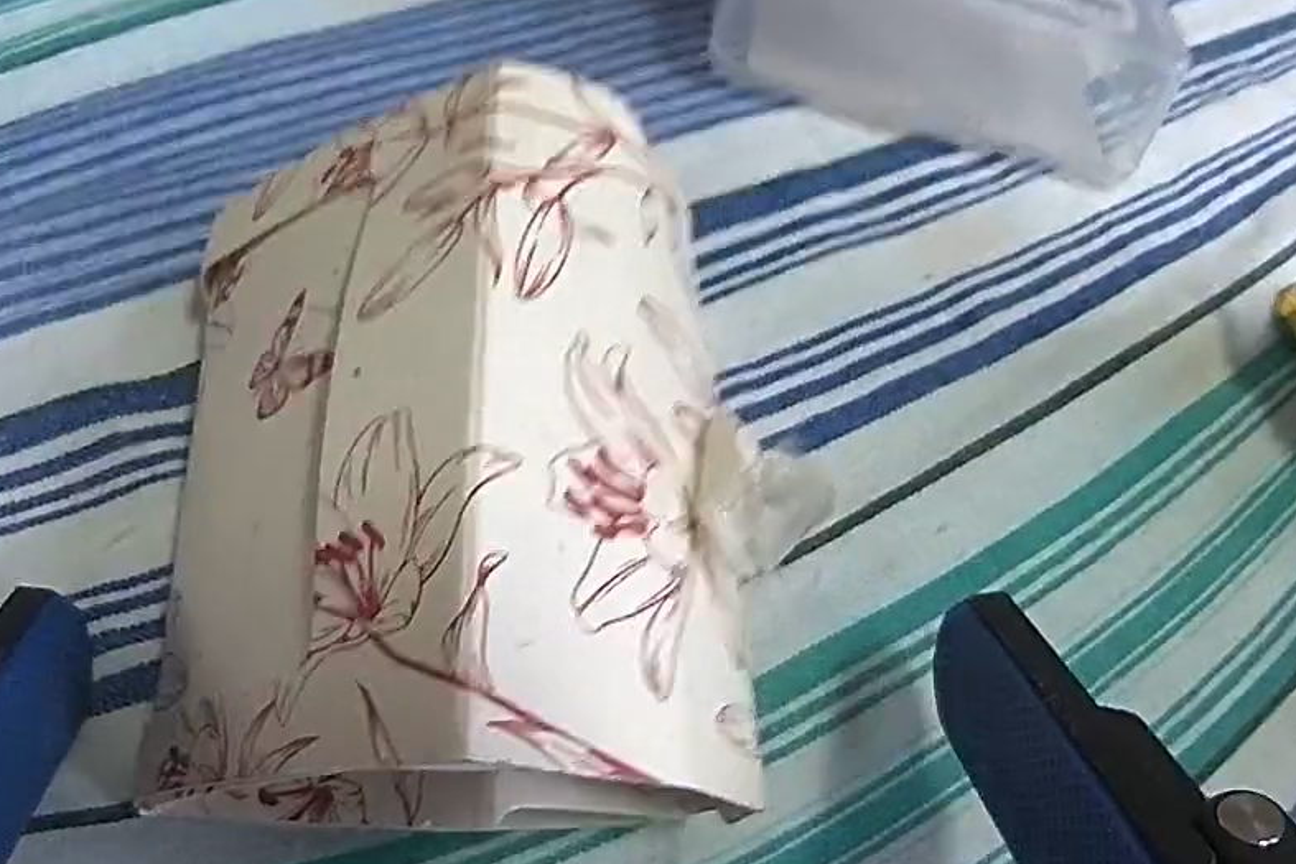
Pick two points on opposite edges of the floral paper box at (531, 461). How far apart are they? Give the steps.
Real size ≈ 7.8 cm
Edges: (193, 419), (793, 494)
Size in pixels = √((793 - 193)² + (494 - 419)²) = 605 px
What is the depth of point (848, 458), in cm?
13.6
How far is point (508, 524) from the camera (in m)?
0.09
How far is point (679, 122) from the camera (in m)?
0.18
